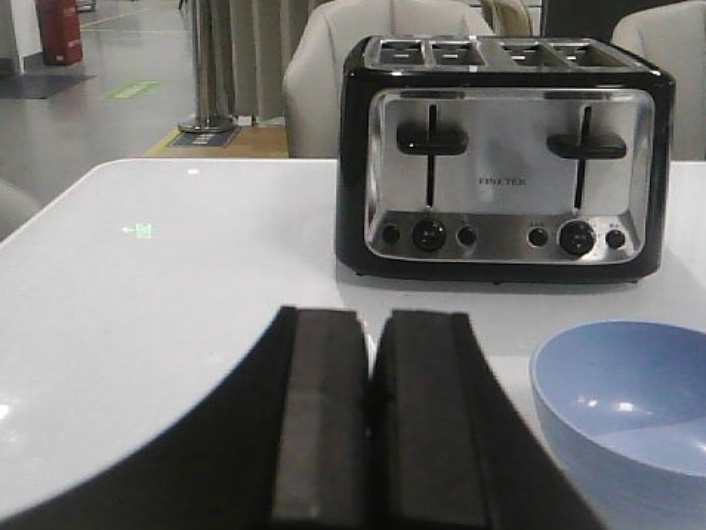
Input: Checking: how far is point (x=694, y=187) from my camera right now? No need to be exact.
Output: Roughly 83 cm.
Input: Checking: how far is point (x=647, y=86) from my camera right now? No need to be exact.
Output: Roughly 52 cm.
Input: Checking: how far is point (x=2, y=283) from my camera right now? No need to be exact.
Output: Roughly 60 cm.
Input: Checking: how far is point (x=656, y=160) from my camera right now? No need to be exact.
Output: Roughly 54 cm.
Input: Checking: how far is point (x=277, y=462) from my camera right now? No need to be exact.
Output: Roughly 8 cm.
